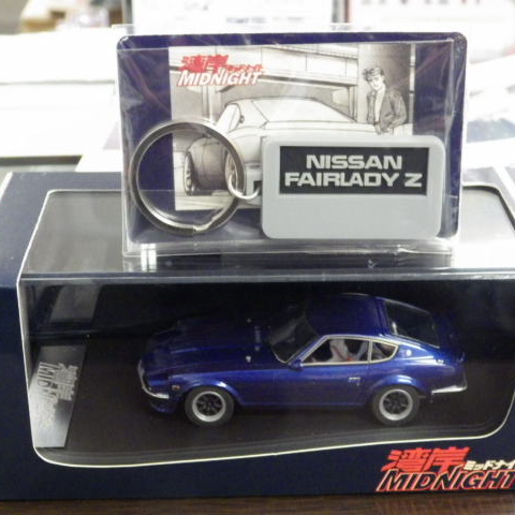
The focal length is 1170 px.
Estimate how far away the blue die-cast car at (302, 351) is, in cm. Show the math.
Edge pixels: (140, 360), (463, 360)
Actual span ≈ 9.6 cm
Span in the image = 463 - 140 = 323 px
Distance from the camera = focal length × actual span / span in the image = 1170 × 9.6 / 323 = 34.8 cm
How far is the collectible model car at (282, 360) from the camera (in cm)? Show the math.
Edge pixels: (140, 360), (463, 360)
Actual span ≈ 9.6 cm
Span in the image = 463 - 140 = 323 px
Distance from the camera = focal length × actual span / span in the image = 1170 × 9.6 / 323 = 34.8 cm
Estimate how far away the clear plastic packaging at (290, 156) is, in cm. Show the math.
Edge pixels: (120, 134), (464, 134)
Actual span ≈ 8.8 cm
Span in the image = 464 - 120 = 344 px
Distance from the camera = focal length × actual span / span in the image = 1170 × 8.8 / 344 = 29.9 cm
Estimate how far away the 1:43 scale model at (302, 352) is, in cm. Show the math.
Edge pixels: (138, 360), (463, 360)
Actual span ≈ 9.7 cm
Span in the image = 463 - 138 = 325 px
Distance from the camera = focal length × actual span / span in the image = 1170 × 9.7 / 325 = 34.9 cm
